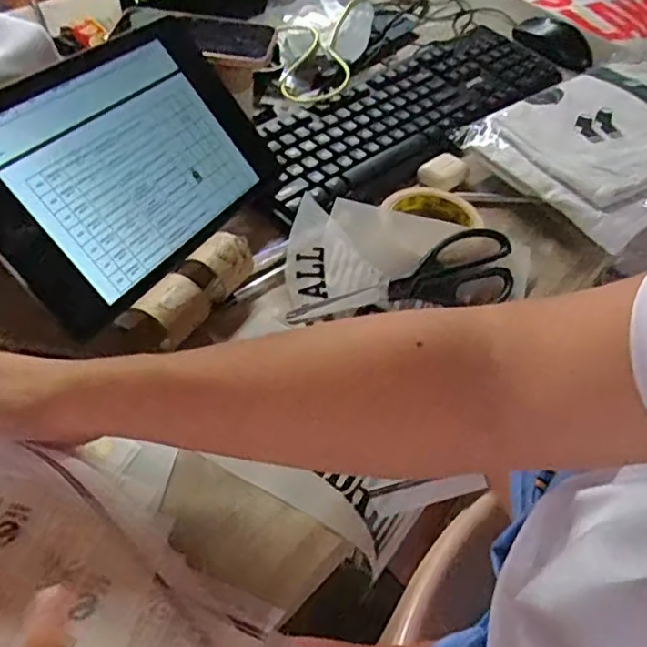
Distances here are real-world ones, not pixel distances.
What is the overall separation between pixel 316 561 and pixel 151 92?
374 mm

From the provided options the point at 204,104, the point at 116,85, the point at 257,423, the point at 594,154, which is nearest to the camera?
the point at 257,423

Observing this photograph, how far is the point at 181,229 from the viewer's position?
479 millimetres

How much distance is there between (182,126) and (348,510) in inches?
12.94

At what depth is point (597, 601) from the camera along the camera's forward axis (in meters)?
0.327

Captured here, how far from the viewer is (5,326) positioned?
461 mm

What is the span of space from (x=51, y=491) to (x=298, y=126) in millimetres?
418

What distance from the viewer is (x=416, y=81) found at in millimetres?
695

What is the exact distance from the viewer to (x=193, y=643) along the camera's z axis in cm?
33.9

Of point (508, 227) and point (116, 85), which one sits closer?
point (116, 85)

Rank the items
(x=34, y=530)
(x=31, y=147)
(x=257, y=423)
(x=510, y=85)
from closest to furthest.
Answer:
(x=257, y=423)
(x=34, y=530)
(x=31, y=147)
(x=510, y=85)

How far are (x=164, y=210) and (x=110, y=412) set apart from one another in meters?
0.197

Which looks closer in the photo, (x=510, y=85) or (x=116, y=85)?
(x=116, y=85)

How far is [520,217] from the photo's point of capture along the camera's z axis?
0.589m

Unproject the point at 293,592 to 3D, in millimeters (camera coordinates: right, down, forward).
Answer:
(-17, 155, 367)

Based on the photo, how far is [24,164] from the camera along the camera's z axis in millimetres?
407

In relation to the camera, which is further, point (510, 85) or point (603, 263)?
point (510, 85)

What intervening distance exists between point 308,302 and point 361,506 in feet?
0.568

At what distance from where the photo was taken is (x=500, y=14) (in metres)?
0.859

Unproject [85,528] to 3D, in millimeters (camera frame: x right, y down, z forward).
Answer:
(-134, 115, 358)

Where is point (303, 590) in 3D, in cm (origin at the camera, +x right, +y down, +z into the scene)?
(-1.2, 15.4, 37.0)

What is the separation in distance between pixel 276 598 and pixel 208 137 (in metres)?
0.357

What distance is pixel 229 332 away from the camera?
0.486 metres
